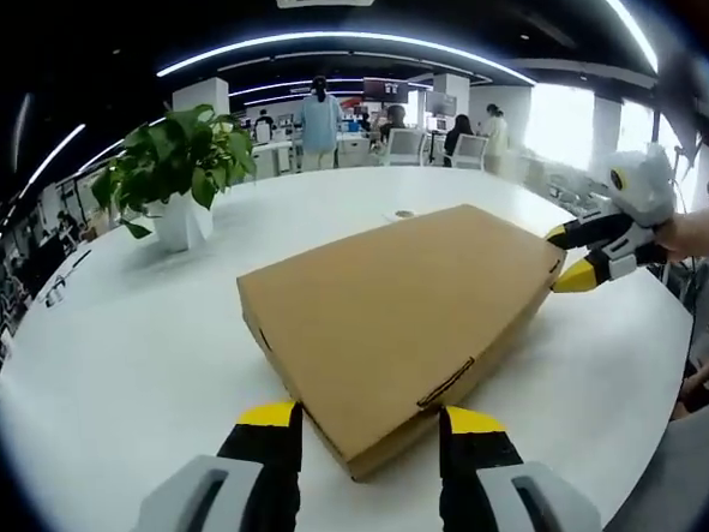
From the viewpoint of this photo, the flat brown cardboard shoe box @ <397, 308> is 13.9 centimeters away.
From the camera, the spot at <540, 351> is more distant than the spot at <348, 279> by 4.5 centimeters.
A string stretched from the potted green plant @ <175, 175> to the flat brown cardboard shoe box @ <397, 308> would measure 44.4 centimeters.
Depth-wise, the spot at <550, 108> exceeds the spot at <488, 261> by 268.9 centimeters.
